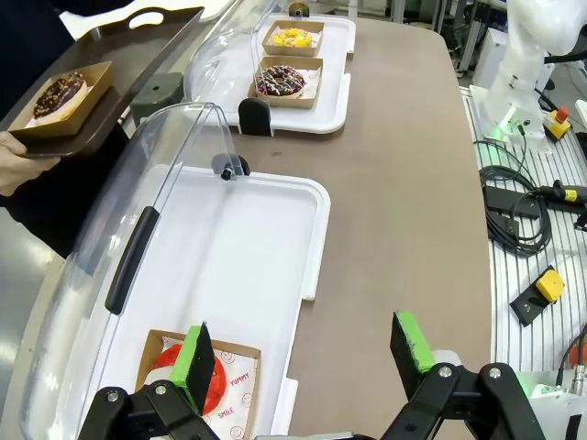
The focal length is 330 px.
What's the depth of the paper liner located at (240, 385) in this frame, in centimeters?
36.3 centimeters.
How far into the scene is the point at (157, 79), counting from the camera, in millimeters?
1509 millimeters.
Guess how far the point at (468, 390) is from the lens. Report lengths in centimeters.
9.3 centimeters.
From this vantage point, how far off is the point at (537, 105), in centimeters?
67.7 centimeters.
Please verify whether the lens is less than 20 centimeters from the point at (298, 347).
No.
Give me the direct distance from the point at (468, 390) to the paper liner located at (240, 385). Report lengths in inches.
12.8 inches.
